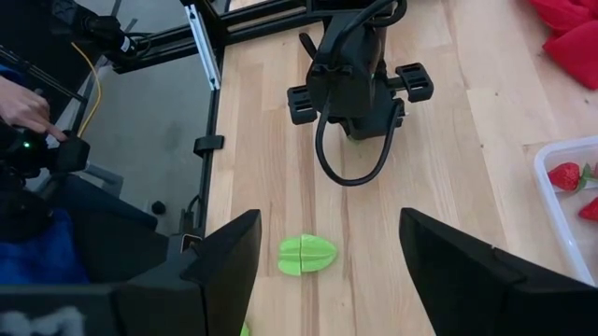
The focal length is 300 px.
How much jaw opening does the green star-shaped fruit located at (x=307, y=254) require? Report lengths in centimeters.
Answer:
5.0 cm
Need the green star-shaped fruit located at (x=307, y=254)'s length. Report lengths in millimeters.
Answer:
78 mm
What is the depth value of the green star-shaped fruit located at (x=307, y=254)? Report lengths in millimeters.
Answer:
388 mm
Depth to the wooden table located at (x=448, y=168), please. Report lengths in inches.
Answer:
16.1 in
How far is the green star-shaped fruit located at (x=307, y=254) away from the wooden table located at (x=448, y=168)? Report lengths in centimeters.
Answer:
22.3 cm
